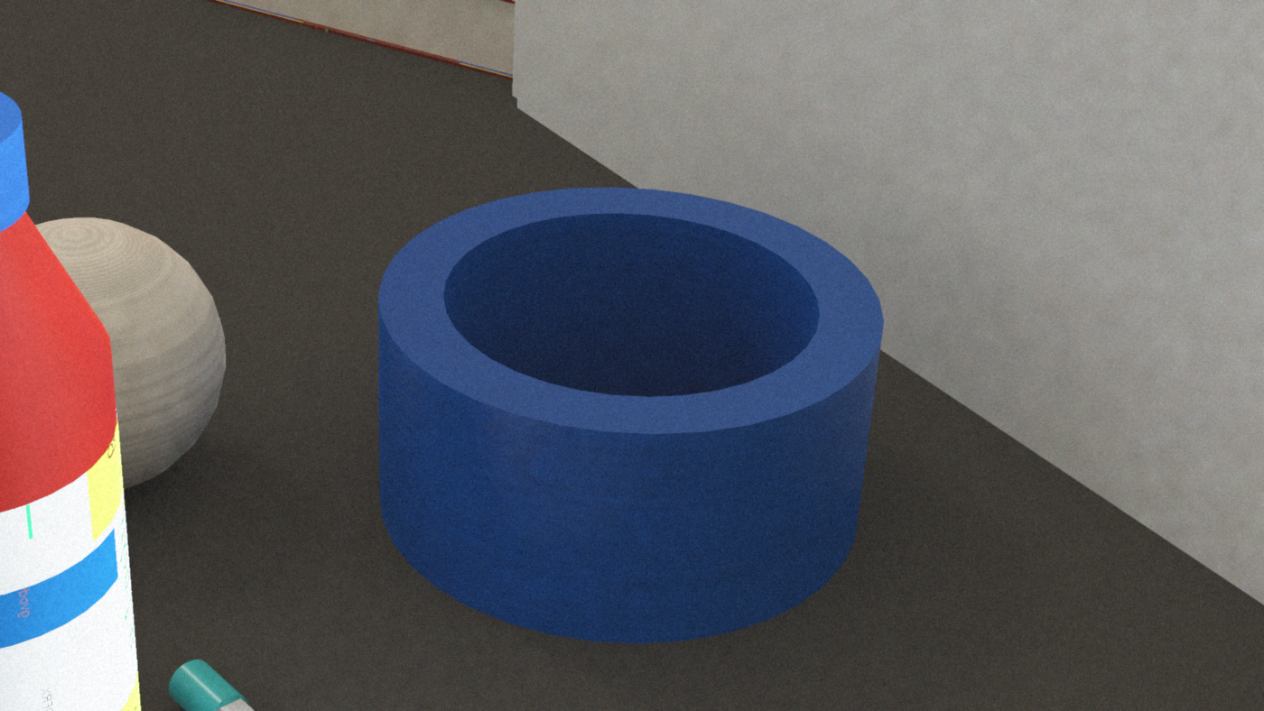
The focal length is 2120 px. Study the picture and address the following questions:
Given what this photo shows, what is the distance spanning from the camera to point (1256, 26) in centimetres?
39.6

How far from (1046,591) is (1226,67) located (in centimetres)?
11.0

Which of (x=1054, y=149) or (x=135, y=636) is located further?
(x=1054, y=149)

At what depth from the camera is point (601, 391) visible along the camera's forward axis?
484 millimetres

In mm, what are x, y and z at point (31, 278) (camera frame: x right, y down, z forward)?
(-86, -11, 305)

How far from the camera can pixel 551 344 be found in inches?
18.67

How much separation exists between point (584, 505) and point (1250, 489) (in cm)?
13.7

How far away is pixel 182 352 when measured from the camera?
0.42 m

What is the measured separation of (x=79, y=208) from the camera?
0.55 m

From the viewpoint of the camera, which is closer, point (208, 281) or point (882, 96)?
point (882, 96)

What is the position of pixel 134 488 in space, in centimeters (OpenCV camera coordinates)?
(-10.4, 2.8, 44.5)

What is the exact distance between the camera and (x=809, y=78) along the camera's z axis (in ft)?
1.67

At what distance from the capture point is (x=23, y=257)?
305mm

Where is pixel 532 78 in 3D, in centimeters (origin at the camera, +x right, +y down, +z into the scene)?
(-2.9, -8.0, 61.4)

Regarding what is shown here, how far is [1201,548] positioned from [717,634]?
107mm

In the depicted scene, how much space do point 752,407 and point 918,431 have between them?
9.7cm

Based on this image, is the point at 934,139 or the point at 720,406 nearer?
the point at 720,406

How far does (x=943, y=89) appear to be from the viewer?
1.546 feet

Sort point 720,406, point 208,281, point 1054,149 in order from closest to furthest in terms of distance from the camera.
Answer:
point 720,406
point 1054,149
point 208,281

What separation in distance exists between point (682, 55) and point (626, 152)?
4.3 centimetres

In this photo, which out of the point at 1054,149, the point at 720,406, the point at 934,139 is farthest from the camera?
the point at 934,139

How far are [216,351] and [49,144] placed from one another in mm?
182

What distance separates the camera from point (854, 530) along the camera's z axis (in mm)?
440
